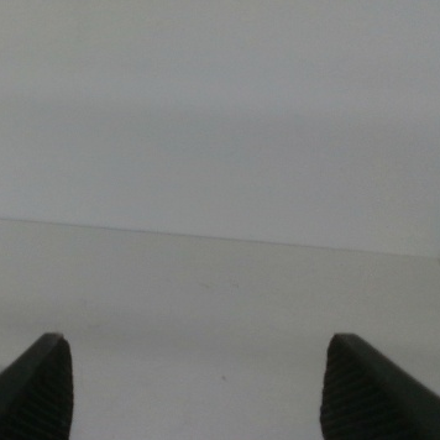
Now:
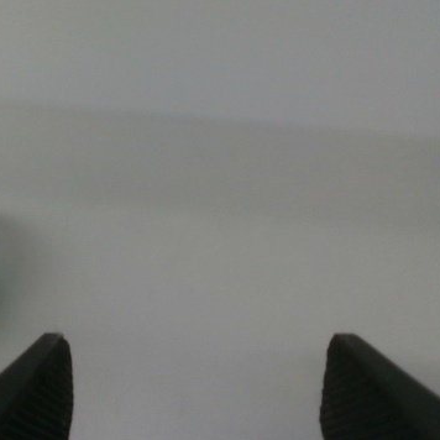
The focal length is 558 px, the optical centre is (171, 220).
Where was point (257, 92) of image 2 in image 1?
[259, 227]
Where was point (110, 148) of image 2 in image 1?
[123, 300]
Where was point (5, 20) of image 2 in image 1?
[23, 165]
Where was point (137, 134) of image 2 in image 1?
[148, 279]
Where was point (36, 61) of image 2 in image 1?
[52, 199]
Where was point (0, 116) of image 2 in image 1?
[20, 261]
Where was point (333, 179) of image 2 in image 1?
[331, 335]
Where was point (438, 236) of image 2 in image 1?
hidden
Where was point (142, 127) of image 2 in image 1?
[152, 271]
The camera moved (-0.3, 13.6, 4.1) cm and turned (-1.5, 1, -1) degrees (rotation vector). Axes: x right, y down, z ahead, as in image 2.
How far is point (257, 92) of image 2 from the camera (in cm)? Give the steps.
Match in image 1: (259, 227)
Lens distortion: small
Without the rotation = (259, 227) rotated by (1.5, -1, 1) degrees = (249, 214)
Parallax in y = 214 - 92 = 122 px
Pixels from centre = 214 - 220 = -6 px
Depth = (focal length * move down - pixels from centre * move ahead) / parallax = (558 * 13.6 - (-6) * 4.1) / 122 = (7588.8 - (-24.6)) / 122 = 7613.4 / 122 = 62.4 cm
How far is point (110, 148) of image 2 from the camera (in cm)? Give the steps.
Match in image 1: (123, 300)
Lens distortion: small
Without the rotation = (123, 300) rotated by (1.5, -1, 1) degrees = (112, 284)
Parallax in y = 284 - 148 = 136 px
Pixels from centre = 284 - 220 = 64 px
Depth = (focal length * move down - pixels from centre * move ahead) / parallax = (558 * 13.6 - 64 * 4.1) / 136 = (7588.8 - 262.4) / 136 = 7326.4 / 136 = 53.9 cm
